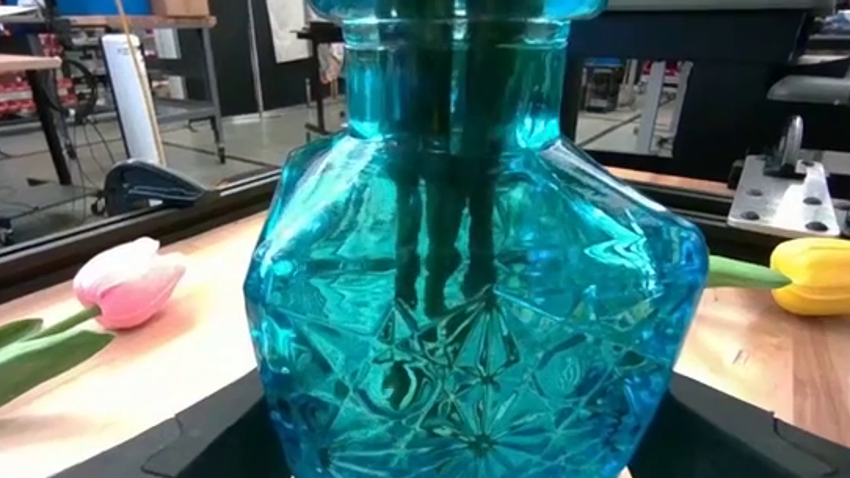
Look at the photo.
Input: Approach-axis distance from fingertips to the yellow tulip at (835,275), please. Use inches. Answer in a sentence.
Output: Counting only the direction the gripper points, the yellow tulip at (835,275) is ahead of the jaw tips by 4.3in.
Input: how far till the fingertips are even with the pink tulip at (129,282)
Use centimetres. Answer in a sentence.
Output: The remaining forward travel before the fingers are even with the pink tulip at (129,282) is 10.3cm.
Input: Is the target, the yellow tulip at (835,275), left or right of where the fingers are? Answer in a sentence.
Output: For alignment with the yellow tulip at (835,275), the direction of travel is right.
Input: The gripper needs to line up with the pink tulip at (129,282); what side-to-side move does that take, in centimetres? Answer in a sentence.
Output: The off-center distance of the pink tulip at (129,282) from the gripper centerline is 13.0cm to the left.
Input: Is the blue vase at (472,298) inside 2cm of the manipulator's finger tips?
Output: no
